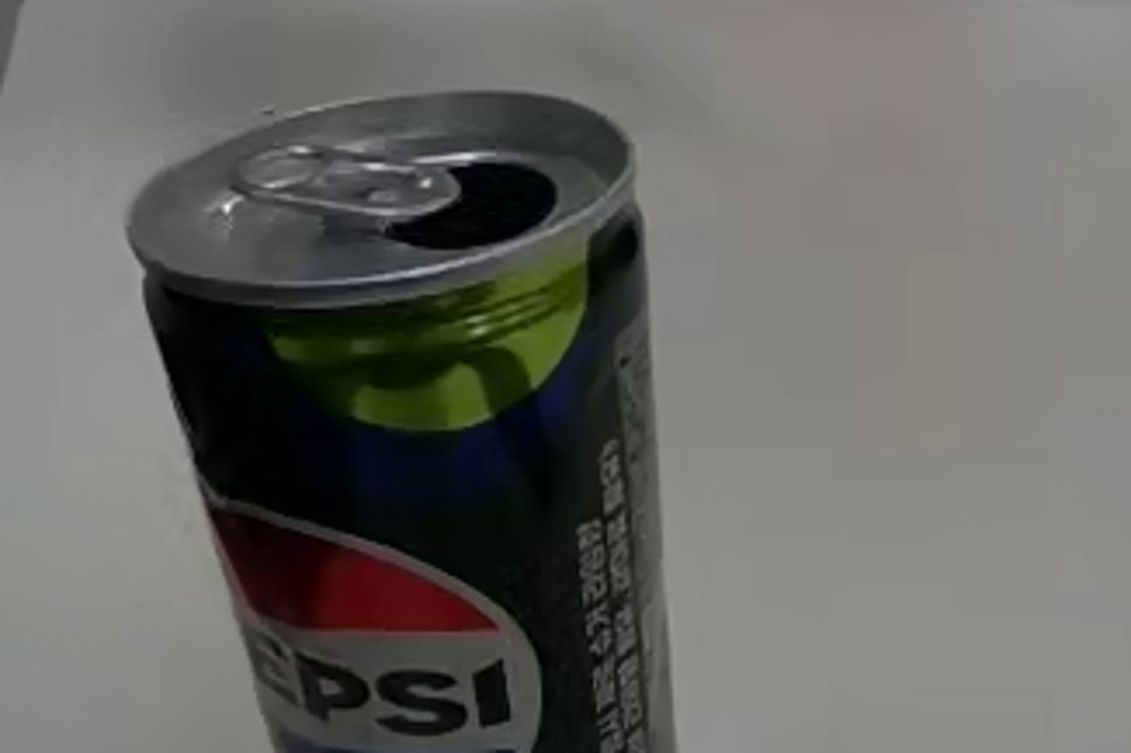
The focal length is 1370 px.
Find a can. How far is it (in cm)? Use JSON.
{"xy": [414, 414], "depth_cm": 12.5}
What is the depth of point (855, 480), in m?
0.26
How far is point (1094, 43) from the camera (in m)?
0.48
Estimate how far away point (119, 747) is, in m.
0.22
